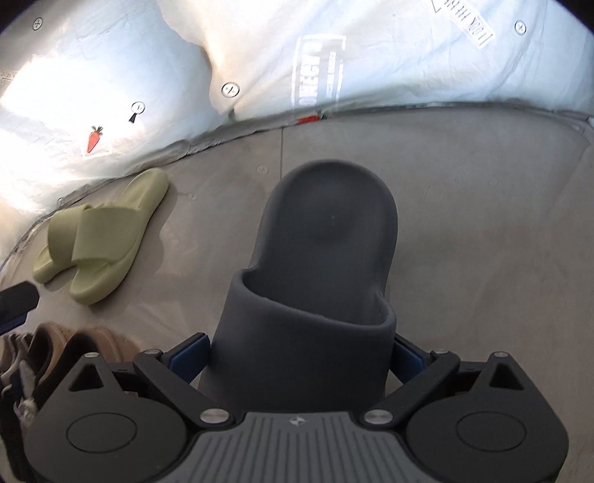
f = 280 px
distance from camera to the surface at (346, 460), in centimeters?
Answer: 4.2 cm
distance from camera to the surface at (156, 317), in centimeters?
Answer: 28.7 cm
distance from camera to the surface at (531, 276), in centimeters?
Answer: 21.3 cm
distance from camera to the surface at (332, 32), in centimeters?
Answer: 30.4 cm
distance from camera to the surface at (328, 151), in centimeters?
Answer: 38.0 cm
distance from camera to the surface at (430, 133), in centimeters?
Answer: 36.7 cm
